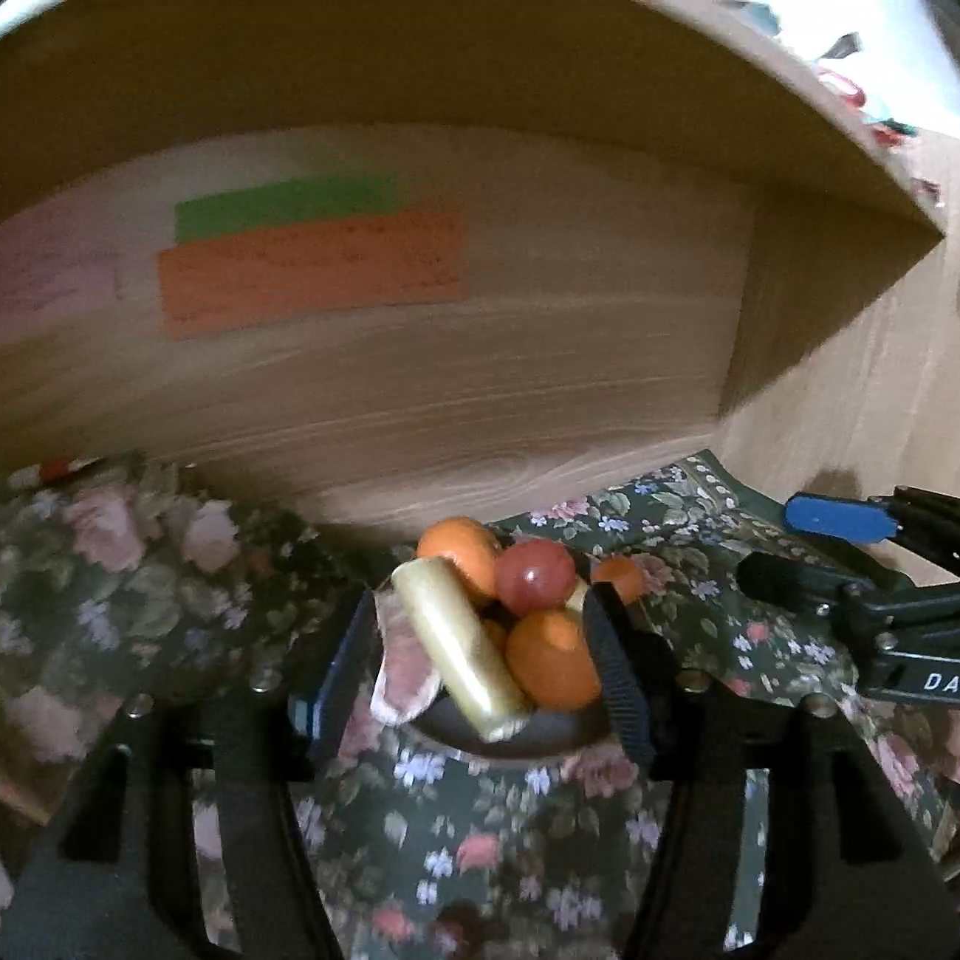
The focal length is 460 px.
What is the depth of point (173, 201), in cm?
18.6
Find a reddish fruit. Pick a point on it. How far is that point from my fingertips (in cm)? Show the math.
Where the fingertips would meet: pixel (479, 595), depth ~ 13.1 cm
Reddish fruit: pixel (535, 578), depth ~ 25.8 cm
Ahead = object depth - fingertip depth = 25.8 - 13.1 = 12.7 cm
Right of the fingertips ~ 3.2 cm
Down from the fingertips ~ 2.4 cm
Total distance = sqrt(ahead**2 + right**2 + down**2) = sqrt(12.7**2 + 3.2**2 + 2.4**2) = 13.3 cm
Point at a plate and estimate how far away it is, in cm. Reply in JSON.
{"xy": [526, 739], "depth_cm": 22.3}
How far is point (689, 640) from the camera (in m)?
0.294
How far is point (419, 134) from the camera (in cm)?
22.4
